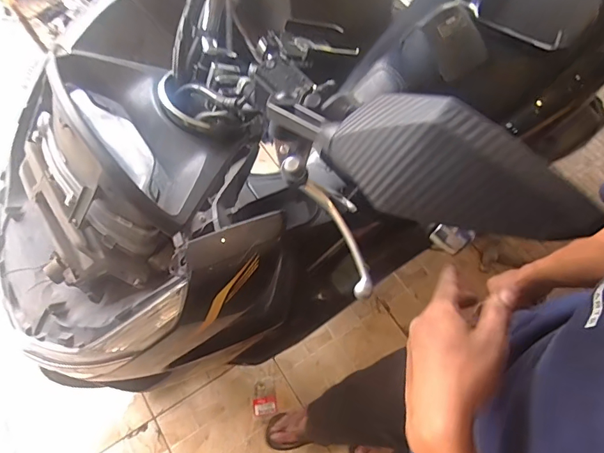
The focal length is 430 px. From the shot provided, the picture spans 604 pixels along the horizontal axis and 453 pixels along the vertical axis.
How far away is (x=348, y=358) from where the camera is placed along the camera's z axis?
1.40 meters

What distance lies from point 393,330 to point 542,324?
1057mm

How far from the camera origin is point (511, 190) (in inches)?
8.73

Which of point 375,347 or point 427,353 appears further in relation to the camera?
point 375,347

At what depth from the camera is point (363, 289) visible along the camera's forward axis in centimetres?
43.4

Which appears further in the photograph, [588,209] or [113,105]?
[113,105]

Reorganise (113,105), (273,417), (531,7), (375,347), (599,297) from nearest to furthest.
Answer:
(599,297), (113,105), (531,7), (273,417), (375,347)

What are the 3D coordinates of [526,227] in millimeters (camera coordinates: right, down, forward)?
(115, 1, 224)

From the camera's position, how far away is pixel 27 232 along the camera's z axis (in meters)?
0.69

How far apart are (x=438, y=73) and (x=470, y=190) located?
2.569 feet

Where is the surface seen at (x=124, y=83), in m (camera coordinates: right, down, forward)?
(-0.264, -0.213, 0.643)

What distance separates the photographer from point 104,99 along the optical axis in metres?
0.64

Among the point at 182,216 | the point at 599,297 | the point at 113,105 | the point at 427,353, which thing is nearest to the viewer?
the point at 599,297

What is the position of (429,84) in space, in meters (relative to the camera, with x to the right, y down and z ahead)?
(0.272, -0.302, 0.934)

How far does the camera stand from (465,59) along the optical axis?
3.037ft

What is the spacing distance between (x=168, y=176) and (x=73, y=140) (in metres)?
0.12

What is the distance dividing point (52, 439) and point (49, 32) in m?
1.91

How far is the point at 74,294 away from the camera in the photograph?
25.27 inches

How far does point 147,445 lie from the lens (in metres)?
1.29

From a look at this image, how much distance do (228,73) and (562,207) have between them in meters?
0.49

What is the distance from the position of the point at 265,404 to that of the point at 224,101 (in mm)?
1077

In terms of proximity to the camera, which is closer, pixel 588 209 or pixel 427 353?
pixel 588 209

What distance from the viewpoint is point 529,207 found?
0.723 ft
